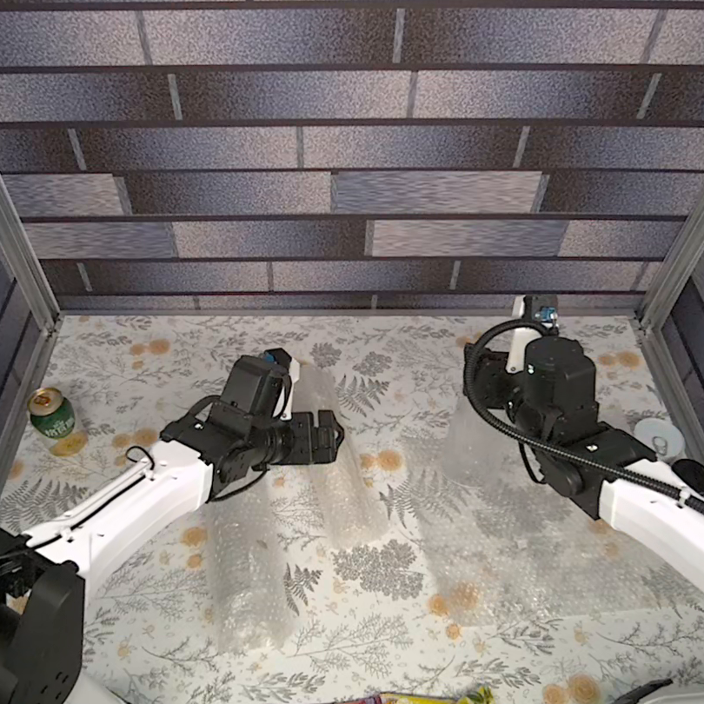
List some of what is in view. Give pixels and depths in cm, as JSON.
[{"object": "green beverage can", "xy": [53, 415], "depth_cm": 95.4}]
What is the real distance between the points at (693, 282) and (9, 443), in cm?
127.1
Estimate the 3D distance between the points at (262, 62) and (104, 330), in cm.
58.3
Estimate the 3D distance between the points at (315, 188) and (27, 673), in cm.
84.2
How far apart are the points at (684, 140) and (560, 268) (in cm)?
28.9
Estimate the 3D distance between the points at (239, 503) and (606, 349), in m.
0.75
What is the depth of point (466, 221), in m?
1.12
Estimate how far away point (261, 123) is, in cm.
98.4
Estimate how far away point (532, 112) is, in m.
0.97
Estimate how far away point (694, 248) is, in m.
1.12
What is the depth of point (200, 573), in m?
0.91
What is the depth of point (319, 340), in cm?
119.5
